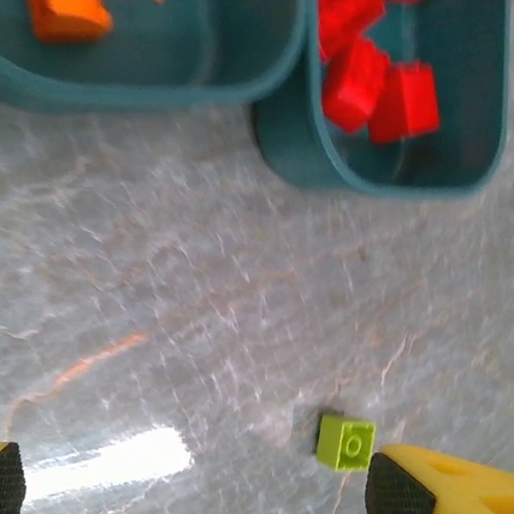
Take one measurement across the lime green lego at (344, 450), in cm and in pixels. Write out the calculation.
Actual size ~ 3.5 cm
Edges: (342, 470), (349, 419)
Apparent size = sqrt((349 - 342)**2 + (470 - 419)**2) = 51 px
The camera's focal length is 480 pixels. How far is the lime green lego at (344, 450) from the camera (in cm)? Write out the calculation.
Distance = focal length * actual size / apparent size = 480 * 3.5 / 51 = 32.9 cm
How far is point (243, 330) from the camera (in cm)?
29.3
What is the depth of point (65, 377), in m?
0.243
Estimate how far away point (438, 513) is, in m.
0.069
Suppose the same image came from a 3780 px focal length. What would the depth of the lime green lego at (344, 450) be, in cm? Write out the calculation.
Distance = focal length * actual size / apparent size = 3780 * 3.5 / 51 = 259.4 cm
